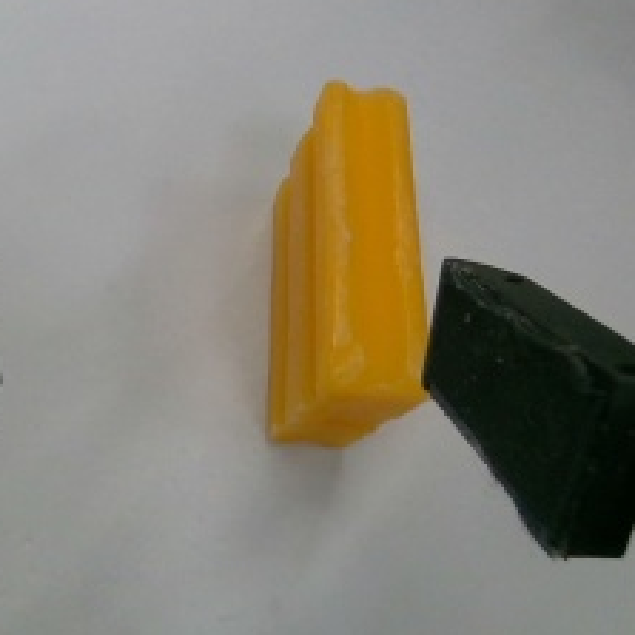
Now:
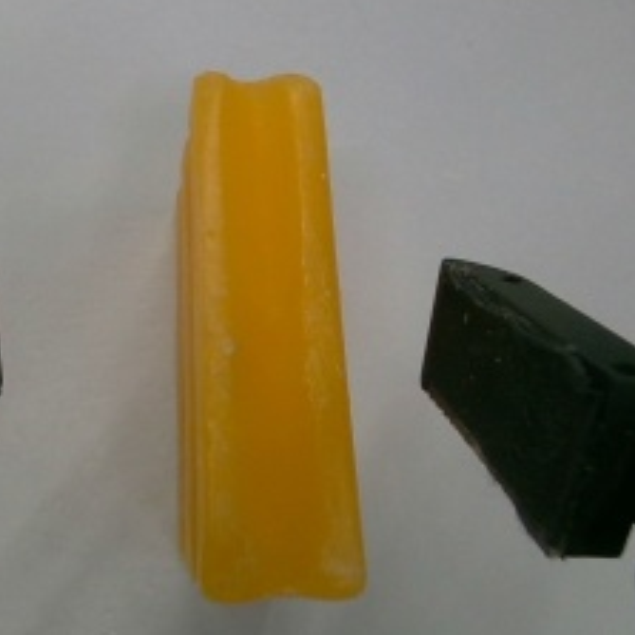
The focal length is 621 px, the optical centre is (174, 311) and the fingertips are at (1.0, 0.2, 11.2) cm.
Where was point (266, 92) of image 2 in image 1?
[372, 102]
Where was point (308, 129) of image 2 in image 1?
[401, 134]
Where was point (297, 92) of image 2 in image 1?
[393, 104]
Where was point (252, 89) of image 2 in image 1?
[362, 98]
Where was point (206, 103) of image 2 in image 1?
[331, 104]
